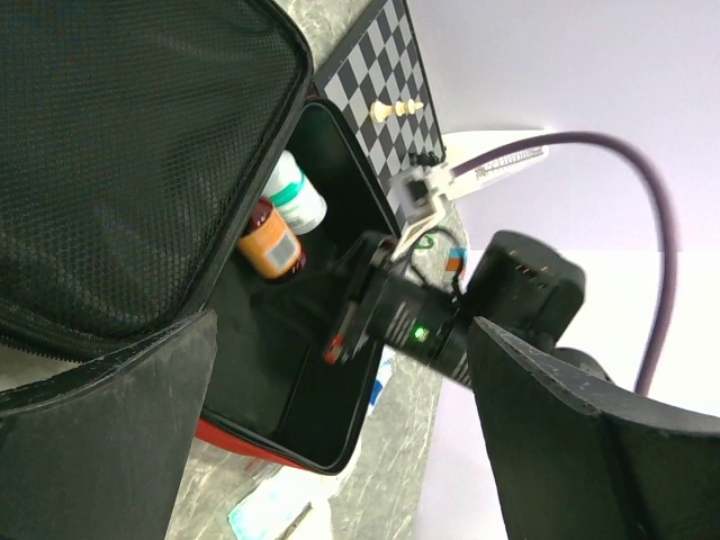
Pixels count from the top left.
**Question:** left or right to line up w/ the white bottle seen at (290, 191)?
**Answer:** left

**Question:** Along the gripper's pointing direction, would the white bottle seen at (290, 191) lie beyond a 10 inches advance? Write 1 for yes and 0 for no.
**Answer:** 0

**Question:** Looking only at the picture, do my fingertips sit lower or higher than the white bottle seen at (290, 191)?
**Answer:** lower

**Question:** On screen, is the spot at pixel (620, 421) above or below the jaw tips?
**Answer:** below

